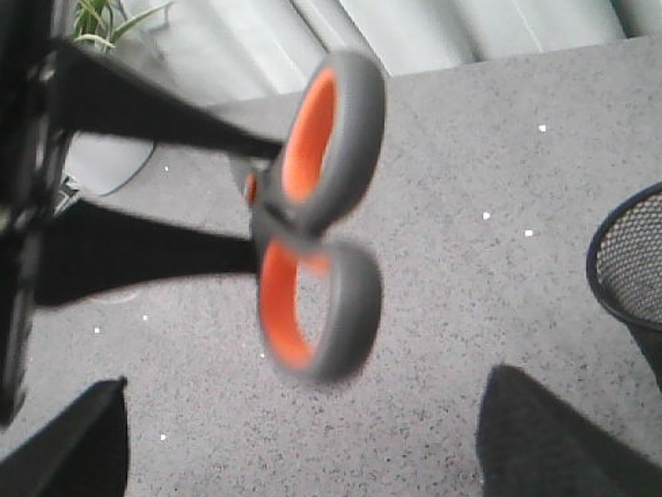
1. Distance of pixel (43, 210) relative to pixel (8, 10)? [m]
approx 0.059 meters
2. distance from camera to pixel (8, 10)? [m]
About 0.177 meters from the camera.
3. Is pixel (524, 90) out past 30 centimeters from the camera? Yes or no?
Yes
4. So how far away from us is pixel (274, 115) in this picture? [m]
It's 0.903 meters away.
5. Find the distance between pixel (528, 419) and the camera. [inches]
Pixel (528, 419) sits about 3.7 inches away.
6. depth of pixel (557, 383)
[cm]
Close to 40.0 centimeters.
